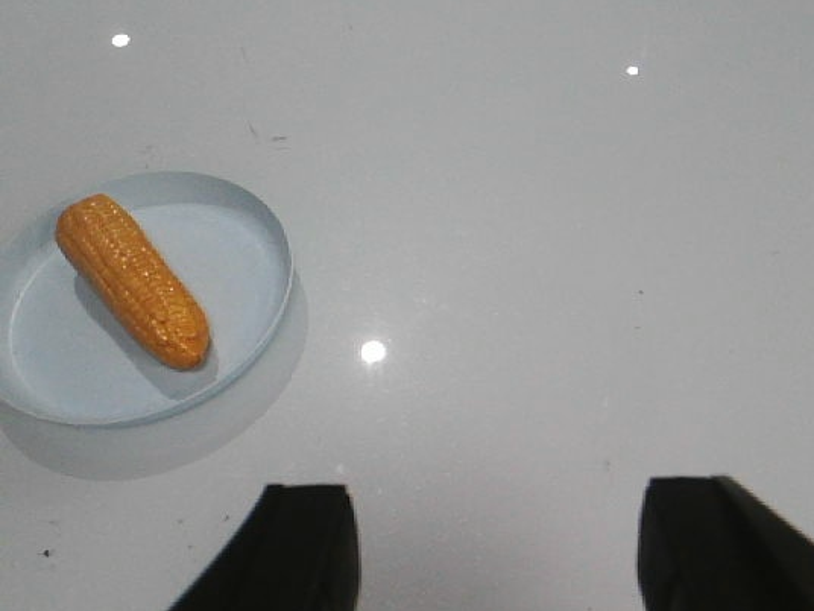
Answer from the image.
To get the plate @ (72, 367) out of the picture by the longest sideways route, do I slide it right or left?
Right
Suppose the planner mirrors the frame horizontally. Which side, left or right, holds the corn @ (102, 240)?
Right
Is the pixel column number of the corn @ (102, 240) higher than that of the image's centre column?
No
Say someone nudges the plate @ (72, 367) straight away from the middle of the picture. Would it slide left or right?
Left
